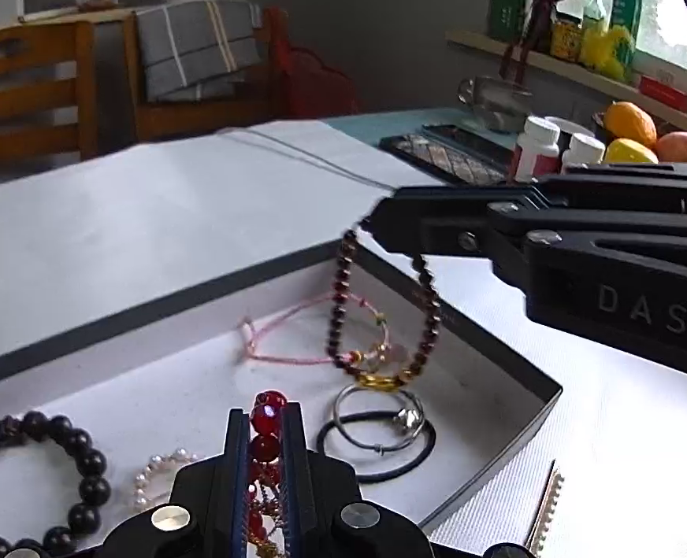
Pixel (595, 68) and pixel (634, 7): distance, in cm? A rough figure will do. 17
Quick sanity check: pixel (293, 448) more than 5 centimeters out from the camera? yes
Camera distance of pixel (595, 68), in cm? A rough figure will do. 81
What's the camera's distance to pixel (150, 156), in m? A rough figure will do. 0.51
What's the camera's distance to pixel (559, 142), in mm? 541
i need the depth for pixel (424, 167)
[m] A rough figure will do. 0.56
